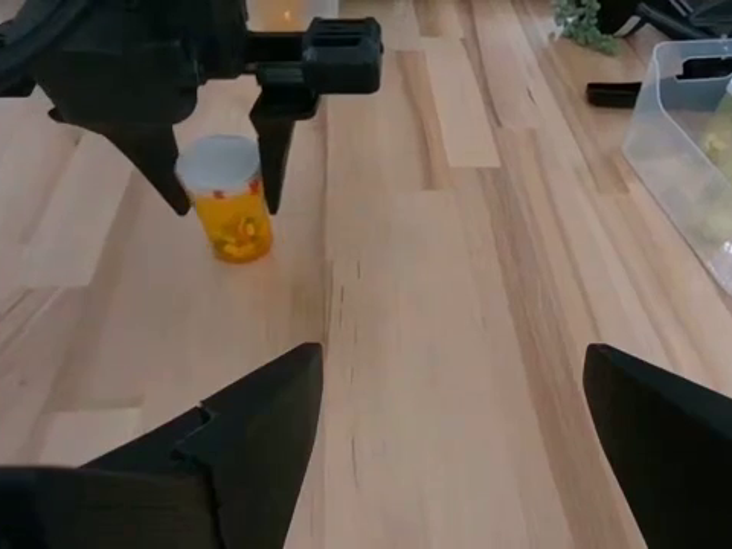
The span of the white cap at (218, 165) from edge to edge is 4.4 centimetres.
